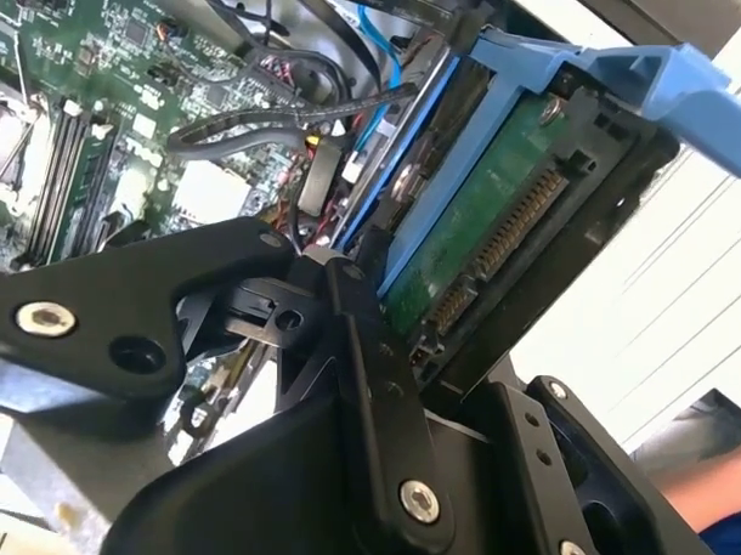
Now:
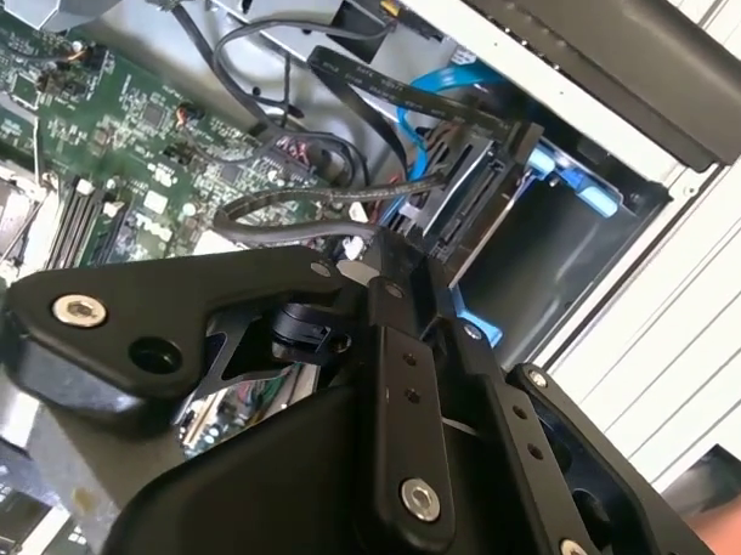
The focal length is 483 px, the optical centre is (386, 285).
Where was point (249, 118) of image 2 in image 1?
[234, 37]
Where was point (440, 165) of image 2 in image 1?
[411, 76]
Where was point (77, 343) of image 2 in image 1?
on the gripper
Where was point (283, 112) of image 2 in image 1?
[266, 28]
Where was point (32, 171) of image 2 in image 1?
[20, 91]
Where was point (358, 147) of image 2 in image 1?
[345, 68]
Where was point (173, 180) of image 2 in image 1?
[160, 102]
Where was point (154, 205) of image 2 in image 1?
[143, 129]
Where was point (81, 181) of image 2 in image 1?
[68, 102]
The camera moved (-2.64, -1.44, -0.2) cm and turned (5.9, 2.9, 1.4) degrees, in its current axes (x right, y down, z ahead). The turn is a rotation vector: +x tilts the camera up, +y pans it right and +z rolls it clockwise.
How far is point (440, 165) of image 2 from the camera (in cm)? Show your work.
In image 1: (411, 76)
Lens distortion: small
Without the rotation = (411, 76) rotated by (-5.9, -2.9, -1.4) degrees = (382, 133)
Parallax in x = 382 - 440 = -58 px
Pixels from centre = 382 - 386 = -4 px
Depth = (focal length · move right - pixels from centre · move ahead) / parallax = (483 · (-2.64) - (-4) · (-0.2)) / (-58) = (-1275.12 - 0.8) / (-58) = -1275.92 / (-58) = 22.0 cm
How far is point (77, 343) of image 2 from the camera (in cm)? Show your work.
In image 1: it moves with the camera, so can't triangulate
Estimated depth ≈ 6.5 cm
